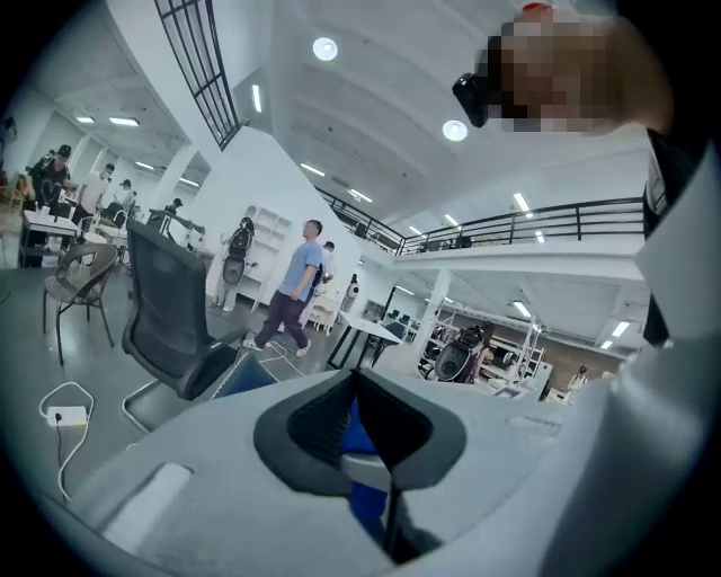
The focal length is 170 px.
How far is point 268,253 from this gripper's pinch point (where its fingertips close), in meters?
3.71

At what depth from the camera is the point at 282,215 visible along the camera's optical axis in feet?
10.77

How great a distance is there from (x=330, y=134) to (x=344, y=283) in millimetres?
5737

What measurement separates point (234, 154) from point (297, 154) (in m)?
4.93

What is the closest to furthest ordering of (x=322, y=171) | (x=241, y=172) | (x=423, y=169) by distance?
1. (x=241, y=172)
2. (x=423, y=169)
3. (x=322, y=171)

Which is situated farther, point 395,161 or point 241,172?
point 395,161

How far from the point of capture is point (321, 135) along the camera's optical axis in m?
5.19

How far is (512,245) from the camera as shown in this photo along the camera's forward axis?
244.0cm

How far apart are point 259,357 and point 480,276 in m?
4.42

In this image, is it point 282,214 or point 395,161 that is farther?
point 395,161

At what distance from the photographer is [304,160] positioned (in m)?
6.77

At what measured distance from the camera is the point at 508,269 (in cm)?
250.0

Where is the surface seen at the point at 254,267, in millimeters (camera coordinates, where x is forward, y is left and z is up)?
(2873, 1966, 352)

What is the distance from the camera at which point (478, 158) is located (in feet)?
12.42

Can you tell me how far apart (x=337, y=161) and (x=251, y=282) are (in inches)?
248.13

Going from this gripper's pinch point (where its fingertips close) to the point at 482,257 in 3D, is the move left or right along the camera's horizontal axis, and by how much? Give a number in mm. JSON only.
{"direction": "right", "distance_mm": 2545}

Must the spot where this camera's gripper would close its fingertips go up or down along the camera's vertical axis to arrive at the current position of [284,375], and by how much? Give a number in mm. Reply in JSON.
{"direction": "down", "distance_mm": 890}

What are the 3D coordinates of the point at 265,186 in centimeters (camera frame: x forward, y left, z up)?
(309.4, 203.2, 216.7)

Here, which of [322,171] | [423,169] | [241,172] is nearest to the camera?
[241,172]

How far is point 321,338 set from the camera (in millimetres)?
3242

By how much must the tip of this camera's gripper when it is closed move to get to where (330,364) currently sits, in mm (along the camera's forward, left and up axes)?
(2144, 412, -1051)

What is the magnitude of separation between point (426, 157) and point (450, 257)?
12.307 ft

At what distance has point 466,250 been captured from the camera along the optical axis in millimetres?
3369

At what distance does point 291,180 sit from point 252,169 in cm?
91.6

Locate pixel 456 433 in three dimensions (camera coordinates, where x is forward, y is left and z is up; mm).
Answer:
(121, -95, -143)

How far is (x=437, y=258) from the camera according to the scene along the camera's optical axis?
422.0 cm

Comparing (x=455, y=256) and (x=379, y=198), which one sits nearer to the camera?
(x=455, y=256)
